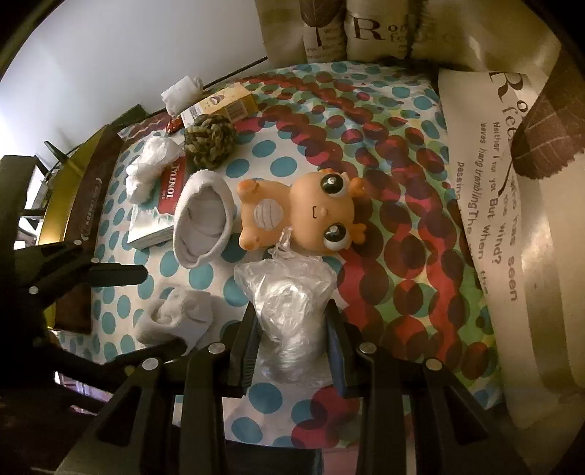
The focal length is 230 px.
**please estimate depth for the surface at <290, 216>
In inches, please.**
5.2 in.

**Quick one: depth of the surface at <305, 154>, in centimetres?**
19.1 cm.

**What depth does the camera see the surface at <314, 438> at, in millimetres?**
111 mm.

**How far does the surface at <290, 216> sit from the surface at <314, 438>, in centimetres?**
15.0 cm.

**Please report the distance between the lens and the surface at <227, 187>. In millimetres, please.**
138 mm.

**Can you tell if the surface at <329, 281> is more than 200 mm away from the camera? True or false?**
False.

